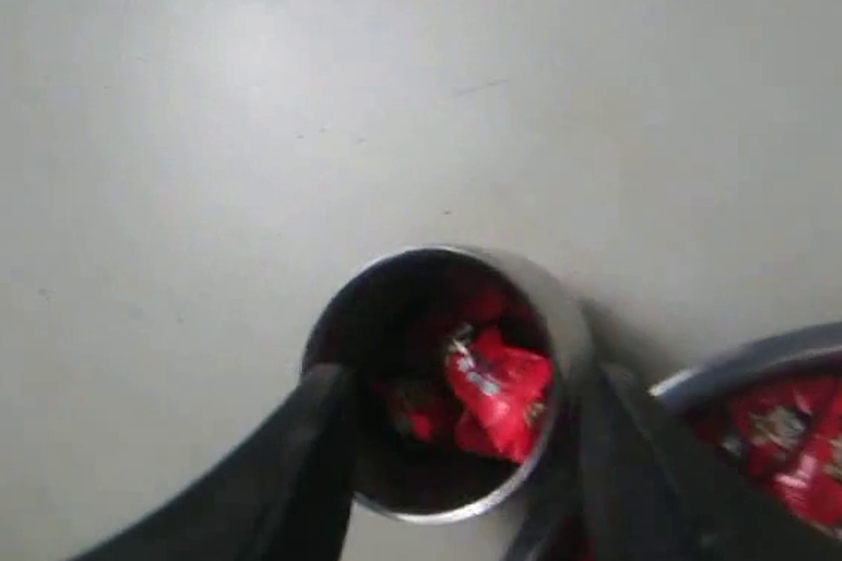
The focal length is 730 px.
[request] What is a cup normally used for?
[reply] A cup is normally used for holding drinks.
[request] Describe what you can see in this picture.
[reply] A metal cup holding small red wrapped packets stands on a pale surface between two dark gripper fingers, with a larger round metal container of similar red packets at the lower right.
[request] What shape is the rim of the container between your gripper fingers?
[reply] Its rim is round.
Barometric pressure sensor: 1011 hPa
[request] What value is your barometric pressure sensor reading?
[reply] It reads 1011 hPa.
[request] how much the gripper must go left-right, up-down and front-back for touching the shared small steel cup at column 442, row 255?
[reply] That's 0.3 inches left, 0.1 inches up and 2.6 inches forward.
